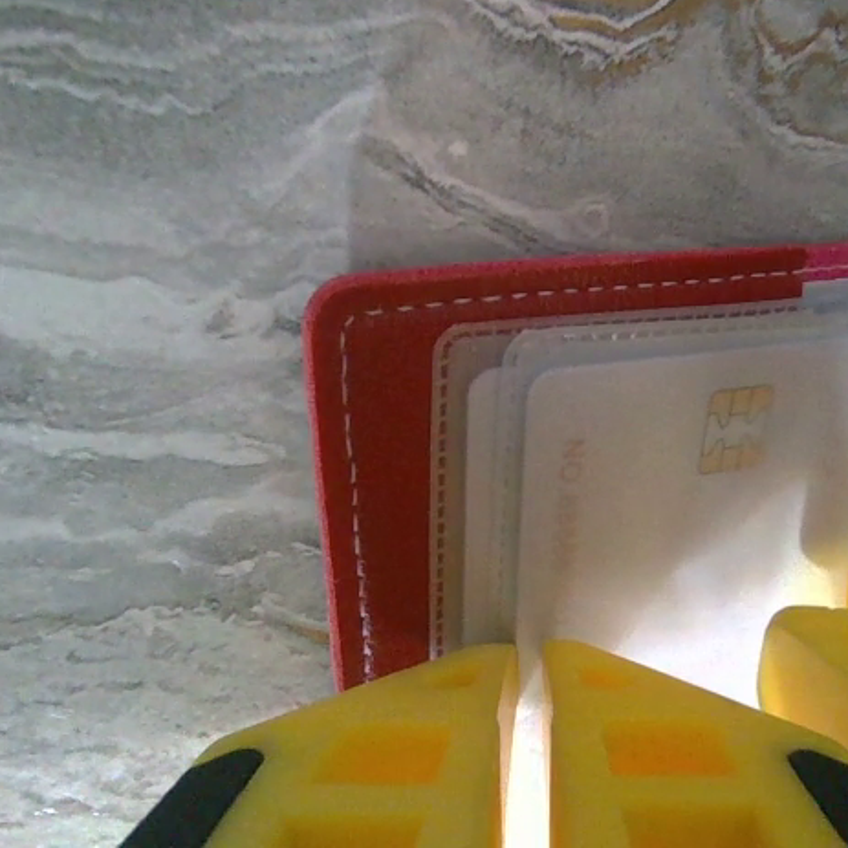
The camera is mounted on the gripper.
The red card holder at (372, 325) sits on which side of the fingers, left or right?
The red card holder at (372, 325)? left.

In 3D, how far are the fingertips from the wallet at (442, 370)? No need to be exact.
Approximately 2 in.

